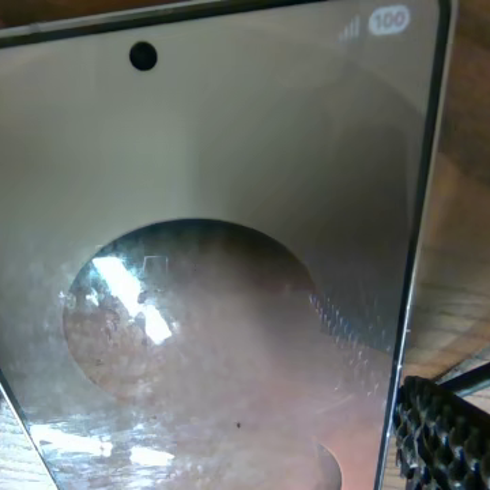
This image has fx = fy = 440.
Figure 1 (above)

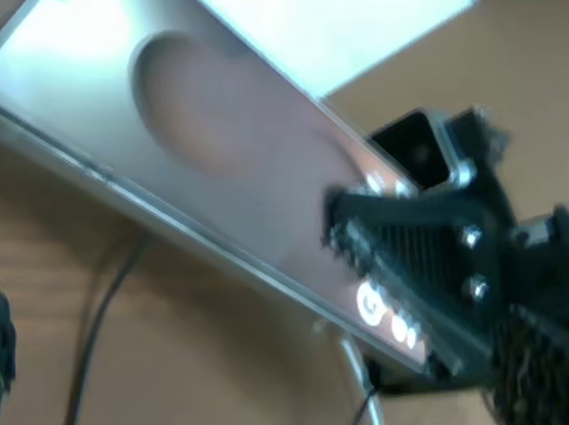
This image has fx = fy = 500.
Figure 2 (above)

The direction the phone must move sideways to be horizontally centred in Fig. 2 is right.
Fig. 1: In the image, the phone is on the left.
